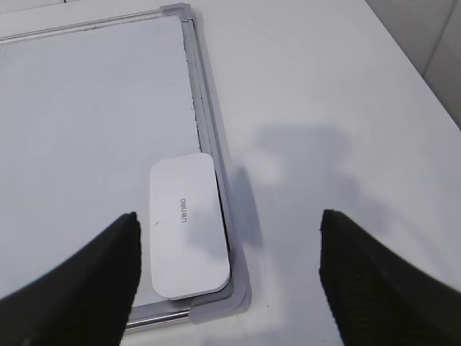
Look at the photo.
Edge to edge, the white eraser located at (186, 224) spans 6.1 cm.
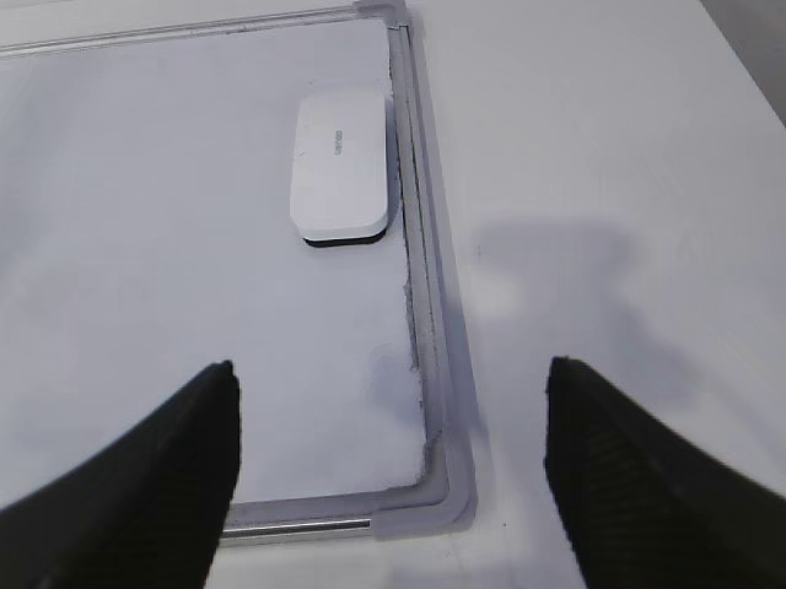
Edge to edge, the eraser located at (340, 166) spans 6.4 cm.
